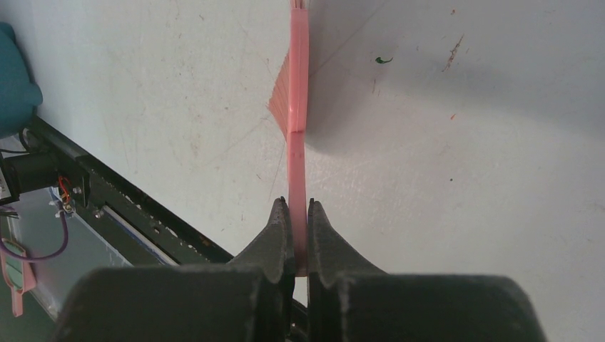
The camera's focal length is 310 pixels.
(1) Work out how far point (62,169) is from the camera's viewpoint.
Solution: Roughly 534 millimetres.
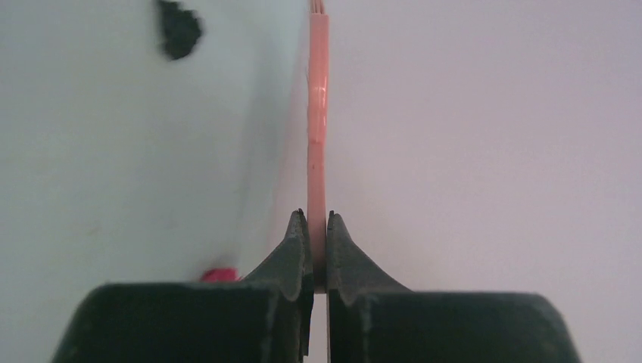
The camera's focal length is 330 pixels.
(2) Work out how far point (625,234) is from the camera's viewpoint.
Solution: Roughly 322 millimetres.
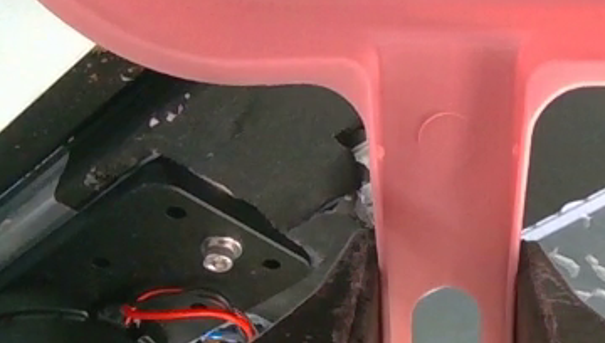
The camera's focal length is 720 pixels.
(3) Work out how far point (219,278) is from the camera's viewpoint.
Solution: Roughly 283 millimetres.
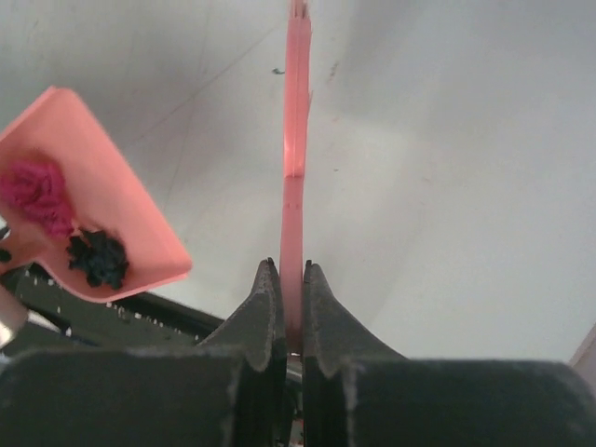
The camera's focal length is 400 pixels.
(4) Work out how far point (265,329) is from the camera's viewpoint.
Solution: Roughly 86 millimetres.
